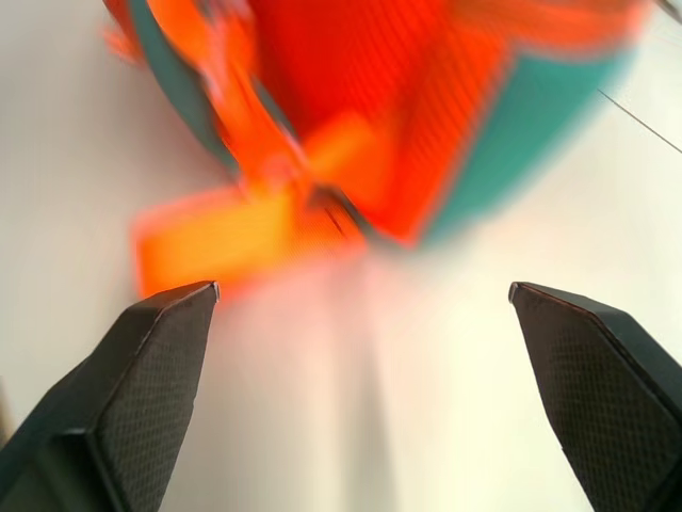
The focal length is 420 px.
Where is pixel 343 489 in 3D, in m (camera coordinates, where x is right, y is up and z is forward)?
(0.003, -0.082, 0.147)

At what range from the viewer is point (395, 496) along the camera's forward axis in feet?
0.482

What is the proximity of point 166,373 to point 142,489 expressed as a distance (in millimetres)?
17

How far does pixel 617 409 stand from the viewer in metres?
0.064

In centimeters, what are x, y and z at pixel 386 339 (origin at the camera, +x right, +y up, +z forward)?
(2.1, -3.5, 17.3)

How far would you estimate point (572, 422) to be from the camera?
76 mm

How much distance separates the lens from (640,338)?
6.7cm

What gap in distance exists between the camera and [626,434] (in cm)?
6.2

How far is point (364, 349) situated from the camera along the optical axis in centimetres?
17.2

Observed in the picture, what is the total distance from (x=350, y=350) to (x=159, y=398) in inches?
4.31

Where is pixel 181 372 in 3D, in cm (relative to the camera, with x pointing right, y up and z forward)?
(-2.9, -2.2, 7.8)

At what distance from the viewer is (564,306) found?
0.262 feet

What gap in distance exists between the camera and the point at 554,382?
8.3cm

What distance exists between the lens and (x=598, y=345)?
0.226 feet

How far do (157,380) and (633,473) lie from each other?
74 mm

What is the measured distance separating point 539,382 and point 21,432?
92 millimetres

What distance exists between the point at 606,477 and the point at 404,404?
0.328 ft
